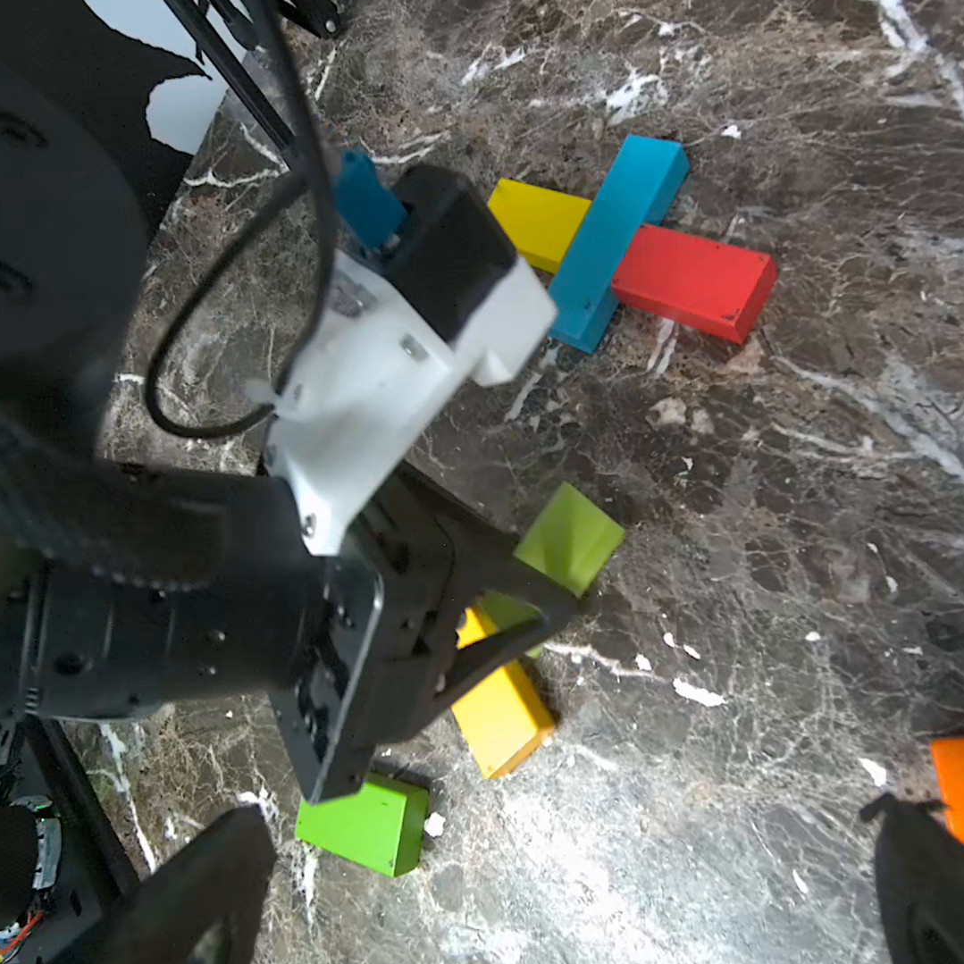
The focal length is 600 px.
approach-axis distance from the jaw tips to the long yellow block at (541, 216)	24.6cm.
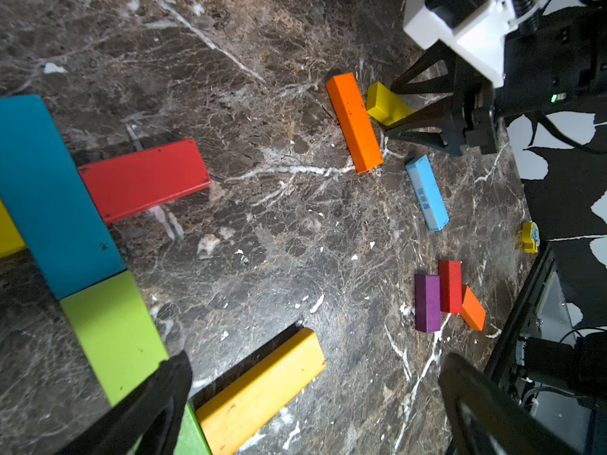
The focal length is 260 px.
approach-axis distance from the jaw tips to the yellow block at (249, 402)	3.5cm.
